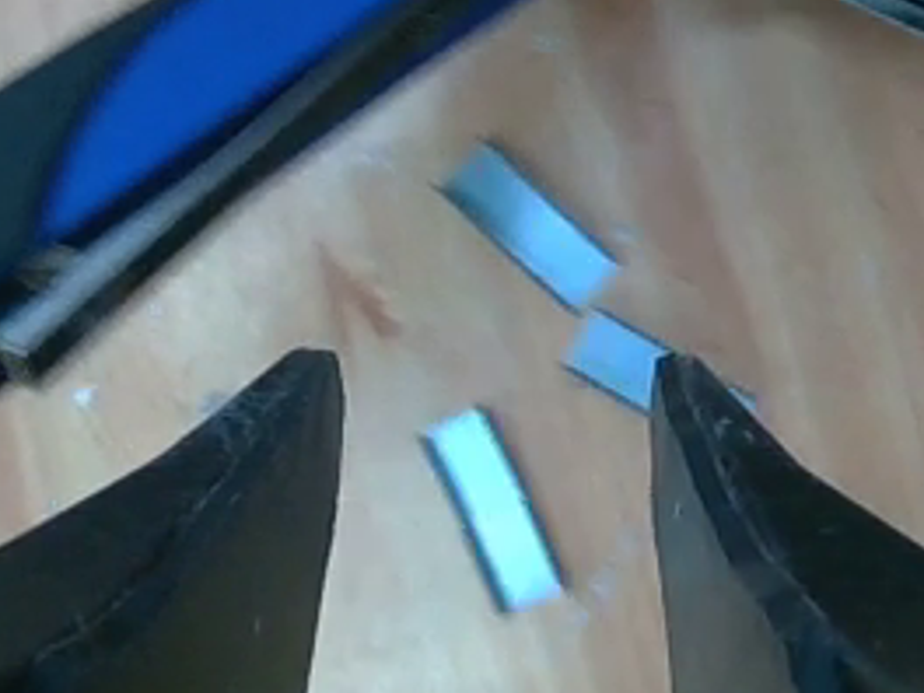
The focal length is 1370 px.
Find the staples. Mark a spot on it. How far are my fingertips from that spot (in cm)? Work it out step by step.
Where the fingertips would meet: pixel (491, 391), depth ≈ 14.9 cm
Staples: pixel (491, 512), depth ≈ 25.3 cm
Forward = object depth - fingertip depth = 25.3 - 14.9 = 10.4 cm
Right of the fingertips ≈ -0.4 cm
Down from the fingertips ≈ 3.6 cm
Distance = √(forward² + right² + down²) = √(10.4² + (-0.4)² + 3.6²) = 11.0 cm
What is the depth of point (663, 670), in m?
0.249
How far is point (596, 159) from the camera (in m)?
0.257
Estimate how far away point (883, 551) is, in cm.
9.2
